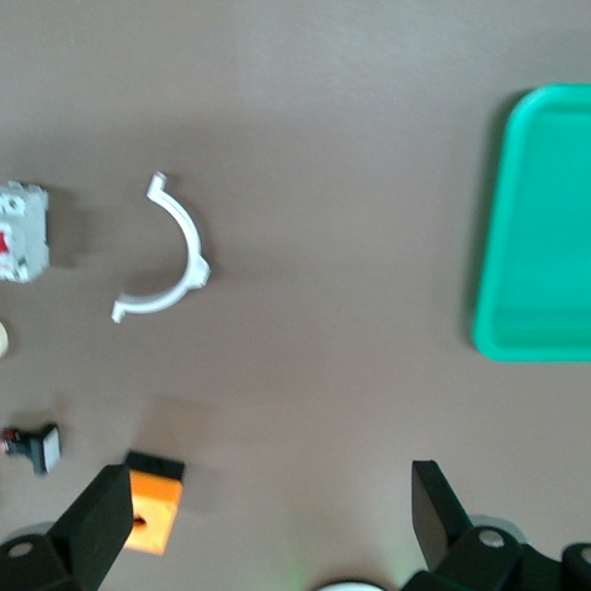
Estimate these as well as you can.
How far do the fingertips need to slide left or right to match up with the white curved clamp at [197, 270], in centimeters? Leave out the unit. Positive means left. 8.7
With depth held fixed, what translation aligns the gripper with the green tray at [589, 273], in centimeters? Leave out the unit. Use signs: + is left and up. -30.7, 4.6
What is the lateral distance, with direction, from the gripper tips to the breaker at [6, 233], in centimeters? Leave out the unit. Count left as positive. 23.2
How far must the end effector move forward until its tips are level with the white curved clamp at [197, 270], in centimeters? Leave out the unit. 29.7
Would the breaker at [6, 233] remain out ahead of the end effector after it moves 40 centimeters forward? no
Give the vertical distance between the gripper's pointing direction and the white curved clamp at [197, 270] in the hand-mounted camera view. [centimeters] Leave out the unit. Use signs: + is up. 5.2
